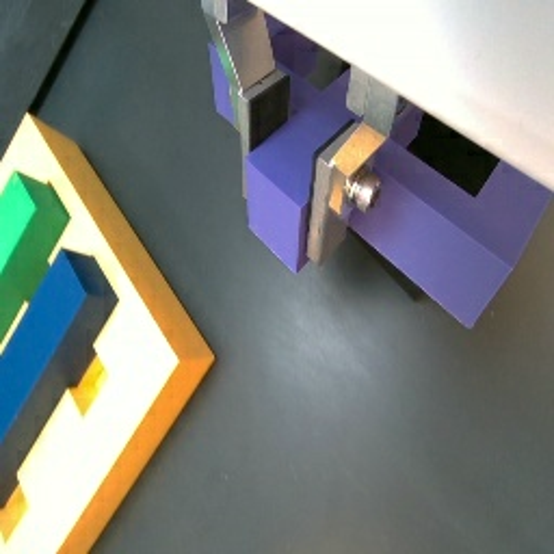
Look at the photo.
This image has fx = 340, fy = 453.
| distance camera to pixel (68, 254) (millimetres) | 230 |
| estimated depth of pixel (104, 163) (millimetres) | 333 |
| pixel (204, 481) depth (millimetres) | 265 |
| pixel (154, 107) camera distance (millimetres) | 319 |
| true distance pixel (104, 163) to pixel (154, 107) (millimetres) | 67 |
| camera depth of pixel (87, 470) (millimetres) | 237 |
